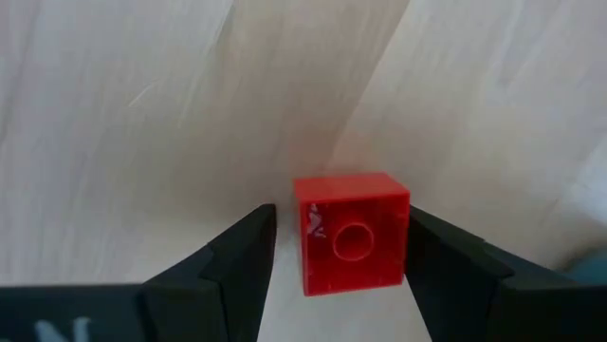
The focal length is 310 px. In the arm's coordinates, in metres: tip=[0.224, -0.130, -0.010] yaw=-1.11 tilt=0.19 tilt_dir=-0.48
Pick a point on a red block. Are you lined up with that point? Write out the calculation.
Red block: pixel (351, 233)
Where the gripper would land: (331, 221)
Error right in the picture ≈ 0.003 m
Error up in the picture ≈ 0.003 m
Picture right, in the arm's axes = (cos(yaw), sin(yaw)) = (cos(-1.11), sin(-1.11)) = (0.445, -0.896)
Picture up, in the arm's axes = (-sin(yaw), cos(yaw)) = (0.896, 0.445)
Move = error right · picture right + error up · picture up = 0.003 · (0.445, -0.896) + 0.003 · (0.896, 0.445) = (0.004, -0.001) m
New position = tip + move = (0.224, -0.130) + (0.004, -0.001) = (0.228, -0.131) m
Length of the move = √(0.004² + (-0.001)²) = 0.004 m
Lined up (within 0.02 m)? 0.004 < 0.02, so yes
